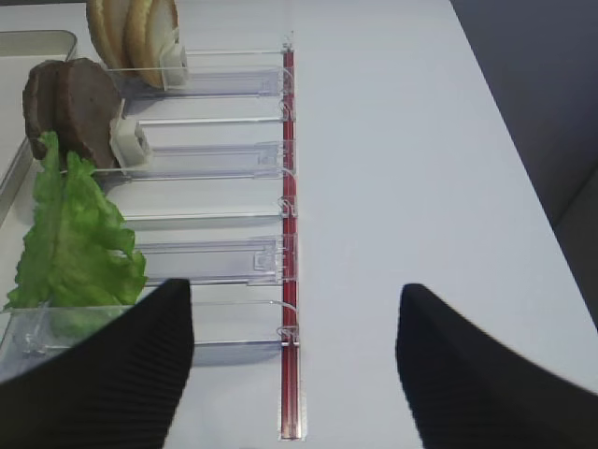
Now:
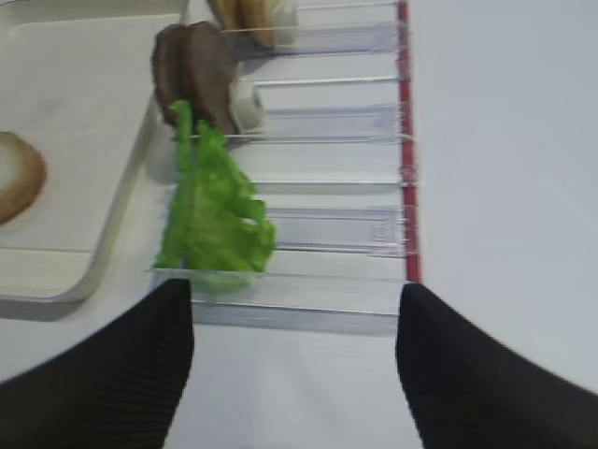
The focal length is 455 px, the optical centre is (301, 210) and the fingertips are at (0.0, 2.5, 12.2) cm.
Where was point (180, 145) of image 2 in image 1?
[42, 174]
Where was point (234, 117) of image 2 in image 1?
[114, 153]
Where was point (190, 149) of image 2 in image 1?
[53, 179]
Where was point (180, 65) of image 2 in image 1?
[56, 99]
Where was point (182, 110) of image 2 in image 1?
[49, 141]
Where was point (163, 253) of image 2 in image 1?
[17, 291]
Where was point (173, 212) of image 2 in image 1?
[28, 245]
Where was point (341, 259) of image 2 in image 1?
[220, 290]
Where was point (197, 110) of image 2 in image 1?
[71, 144]
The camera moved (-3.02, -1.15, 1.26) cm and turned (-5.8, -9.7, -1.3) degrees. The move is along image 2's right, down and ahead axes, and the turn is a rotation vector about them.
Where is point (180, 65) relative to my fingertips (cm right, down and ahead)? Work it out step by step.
In image 1: (56, 99)
Lens distortion: small
With the camera's turn undone = (56, 99) rotated by (5.8, 9.7, 1.3) degrees = (145, 54)
Parallax in x = 145 - 180 = -35 px
Pixels from centre = 145 - 301 = -156 px
Depth = (focal length × move right - pixels from centre × move ahead) / parallax = (455 × (-3.02) - (-156) × 1.26) / (-35) = (-1374.1 - (-196.56)) / (-35) = -1177.54 / (-35) = 33.6 cm
Right of the camera = (x - centre x) × depth / focal length = (180 - 301) × 33.6 / 455 = -8.9 cm
Down from the camera = (y - centre y) × depth / focal length = (65 - 210) × 33.6 / 455 = -10.7 cm
Offset = (right, down, depth) - fingertips = (-8.9, -10.7, 33.6) - (0.0, 2.5, 12.2) = (-8.9, -13.2, 21.4) cm
Would the fingertips close on that exact spot? no
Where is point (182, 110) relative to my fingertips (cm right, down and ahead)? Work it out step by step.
In image 1: (49, 141)
Lens distortion: small
With the camera's turn undone = (49, 141) rotated by (5.8, 9.7, 1.3) degrees = (140, 95)
Parallax in x = 140 - 182 = -42 px
Pixels from centre = 140 - 301 = -161 px
Depth = (focal length × move right - pixels from centre × move ahead) / parallax = (455 × (-3.02) - (-161) × 1.26) / (-42) = (-1374.1 - (-202.86)) / (-42) = -1171.24 / (-42) = 27.9 cm
Right of the camera = (x - centre x) × depth / focal length = (182 - 301) × 27.9 / 455 = -7.3 cm
Down from the camera = (y - centre y) × depth / focal length = (110 - 210) × 27.9 / 455 = -6.1 cm
Offset = (right, down, depth) - fingertips = (-7.3, -6.1, 27.9) - (0.0, 2.5, 12.2) = (-7.3, -8.6, 15.7) cm
Would the fingertips close on that exact spot? no
